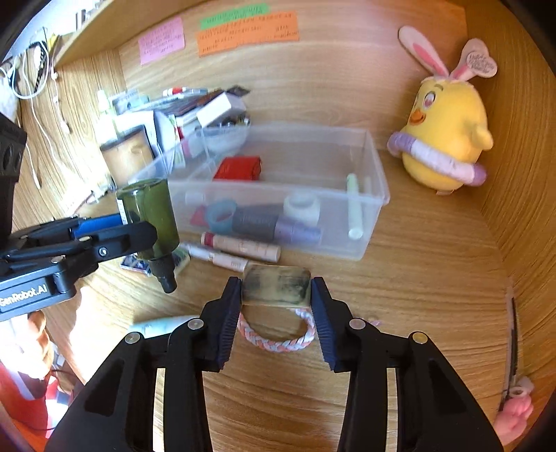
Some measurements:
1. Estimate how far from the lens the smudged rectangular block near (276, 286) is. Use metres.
0.117 m
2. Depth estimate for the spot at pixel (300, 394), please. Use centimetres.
11.4 cm
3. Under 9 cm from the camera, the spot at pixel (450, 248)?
No
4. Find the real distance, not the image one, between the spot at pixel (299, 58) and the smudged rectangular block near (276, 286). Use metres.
0.382 m
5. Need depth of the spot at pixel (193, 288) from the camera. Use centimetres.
18.7 cm
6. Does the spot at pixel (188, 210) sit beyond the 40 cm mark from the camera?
No
